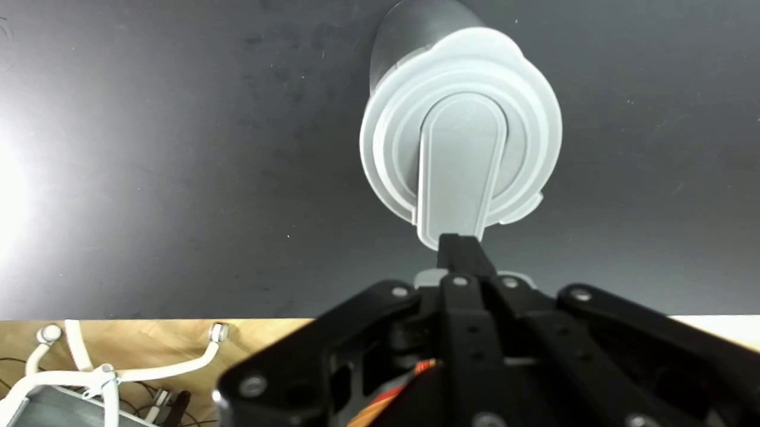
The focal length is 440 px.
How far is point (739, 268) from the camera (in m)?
0.519
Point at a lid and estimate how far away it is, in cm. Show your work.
Position in the image: (460, 138)
Opposite edges: (370, 182), (552, 93)
Span in the image = √((552 - 370)² + (182 - 93)²) = 203 px
Real span ≈ 8.7 cm
Distance = focal length × real span / span in the image = 440 × 8.7 / 203 = 18.9 cm
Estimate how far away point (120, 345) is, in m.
1.645
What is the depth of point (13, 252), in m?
0.524
